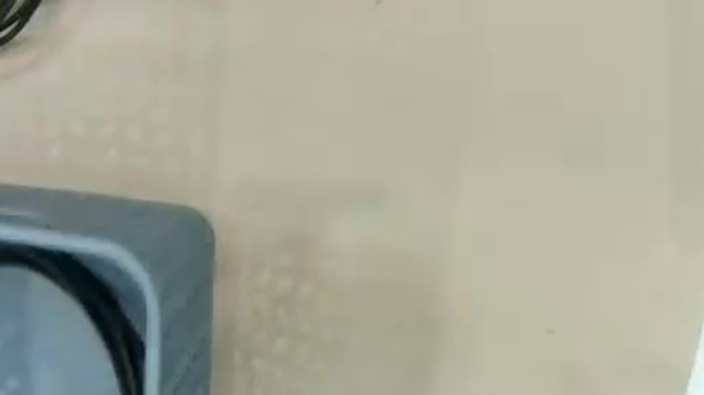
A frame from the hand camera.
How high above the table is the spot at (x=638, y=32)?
0 mm

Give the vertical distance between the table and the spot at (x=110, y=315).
17 mm

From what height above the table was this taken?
341 mm

